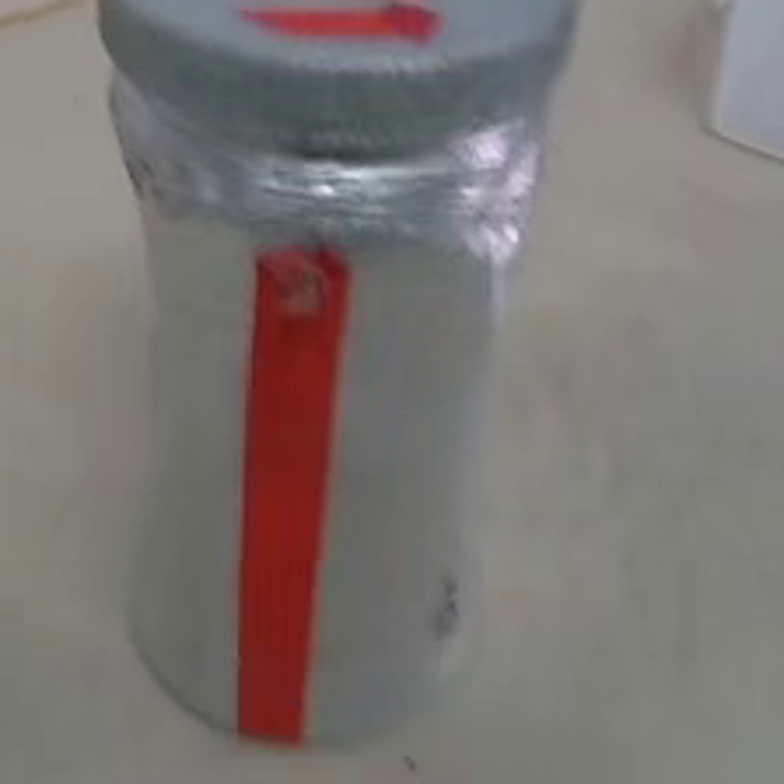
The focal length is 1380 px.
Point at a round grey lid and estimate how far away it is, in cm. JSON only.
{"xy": [323, 1], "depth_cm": 13.1}
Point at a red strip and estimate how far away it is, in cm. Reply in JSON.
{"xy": [299, 281], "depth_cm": 13.6}
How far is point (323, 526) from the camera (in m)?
0.155
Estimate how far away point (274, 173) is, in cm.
13.0
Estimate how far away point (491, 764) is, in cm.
17.5
